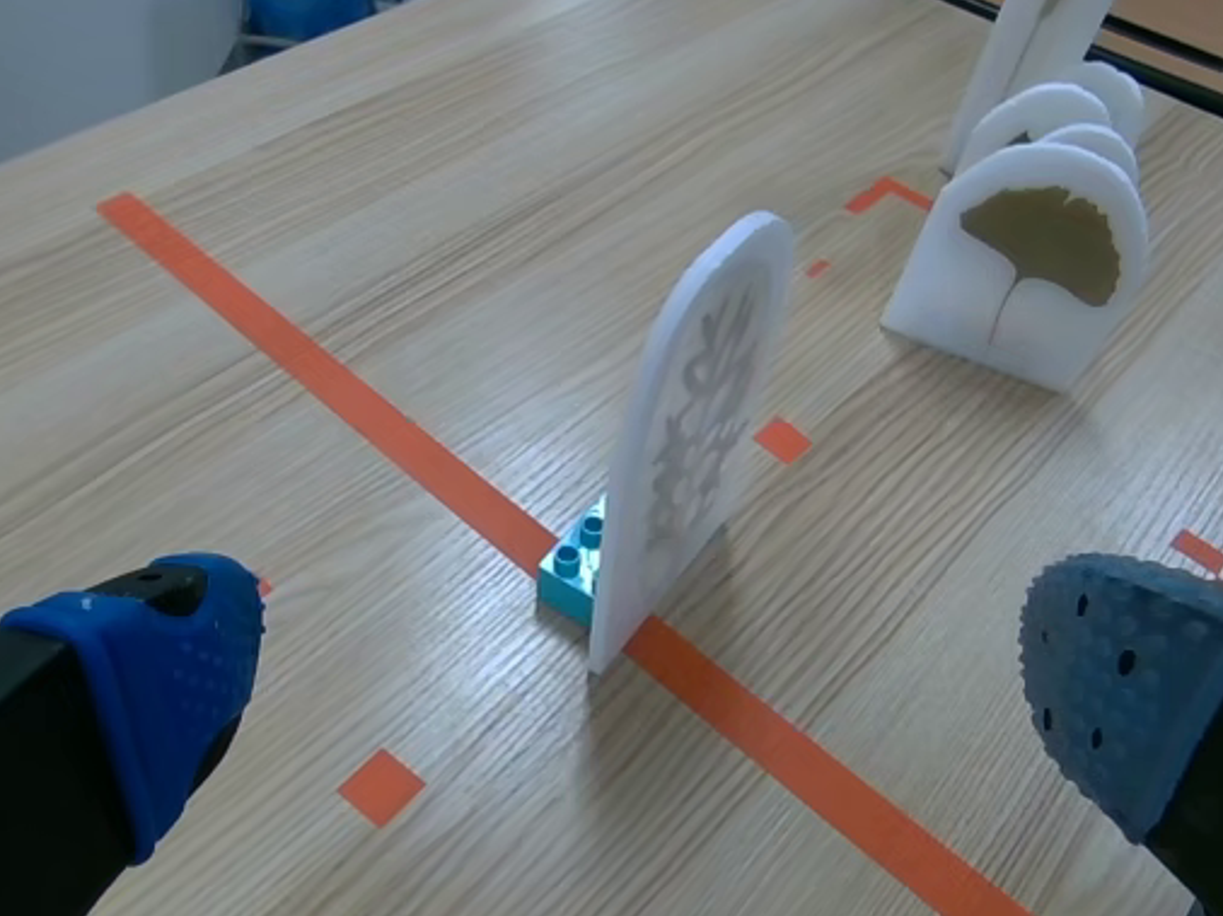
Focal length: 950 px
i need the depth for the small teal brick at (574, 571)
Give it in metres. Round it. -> Approx. 0.34 metres.
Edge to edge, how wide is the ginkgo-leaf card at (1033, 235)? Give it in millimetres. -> Approx. 90 millimetres.
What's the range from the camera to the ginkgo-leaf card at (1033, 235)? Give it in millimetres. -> Approx. 390 millimetres.
